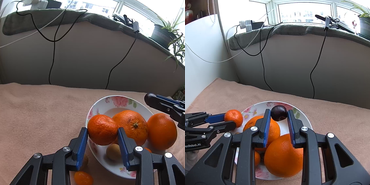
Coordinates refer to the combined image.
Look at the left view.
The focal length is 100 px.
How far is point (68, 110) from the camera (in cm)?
19.6
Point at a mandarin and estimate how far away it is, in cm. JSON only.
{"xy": [102, 129], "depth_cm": 10.9}
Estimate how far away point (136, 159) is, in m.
0.069
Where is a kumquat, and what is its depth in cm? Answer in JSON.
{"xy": [83, 179], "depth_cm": 10.5}
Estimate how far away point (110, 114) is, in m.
0.209
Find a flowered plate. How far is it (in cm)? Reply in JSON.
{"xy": [103, 101], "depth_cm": 20.3}
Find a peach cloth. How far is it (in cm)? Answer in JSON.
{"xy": [23, 118], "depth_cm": 14.4}
